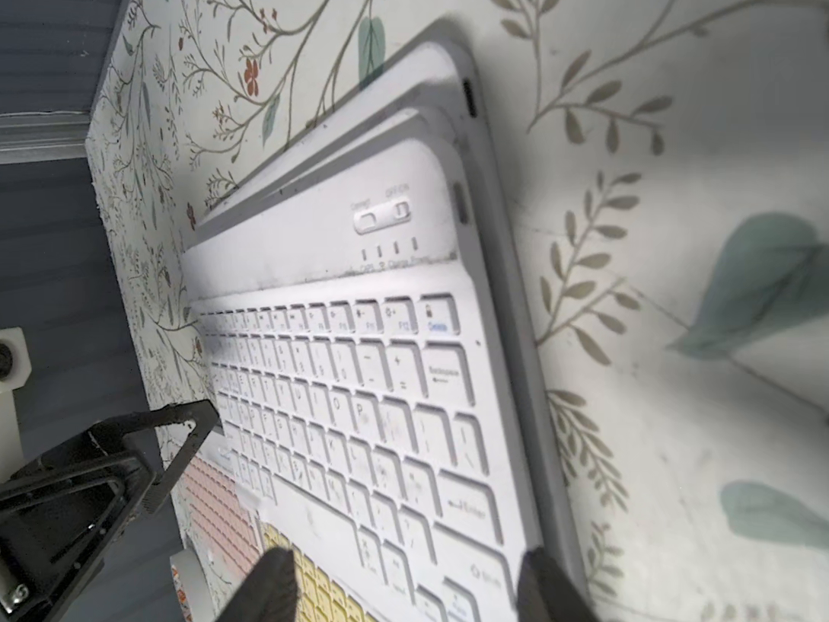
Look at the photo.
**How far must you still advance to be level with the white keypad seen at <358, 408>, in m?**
0.077 m.

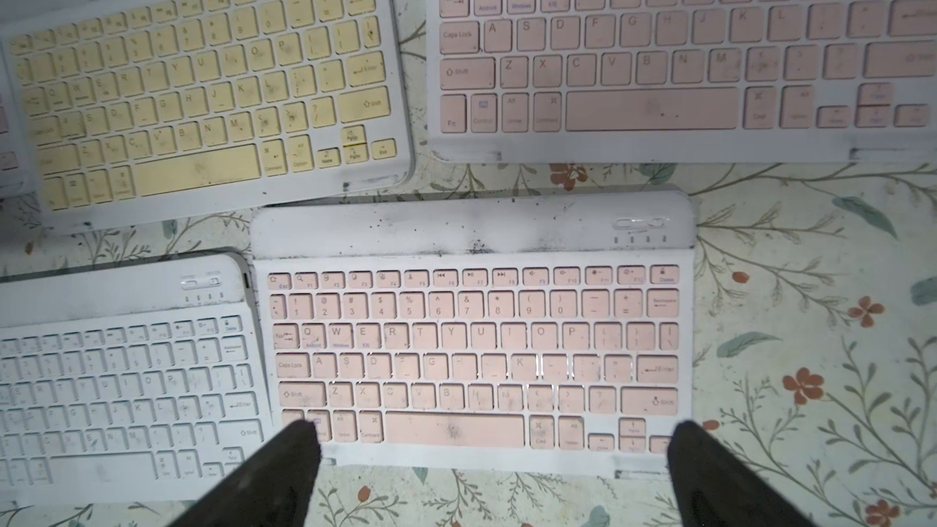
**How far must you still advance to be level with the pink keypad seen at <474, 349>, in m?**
0.099 m.

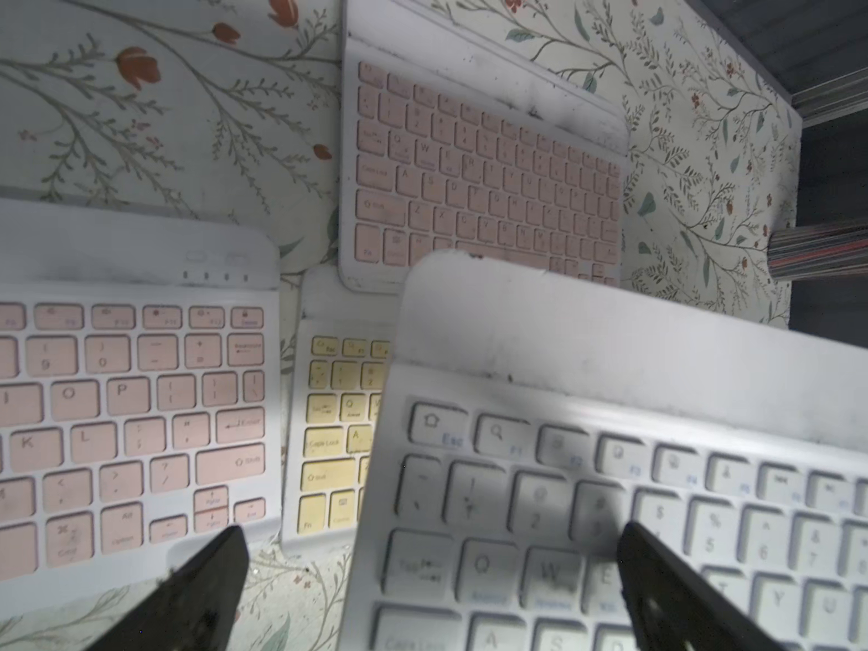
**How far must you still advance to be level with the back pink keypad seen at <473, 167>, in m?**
0.202 m.

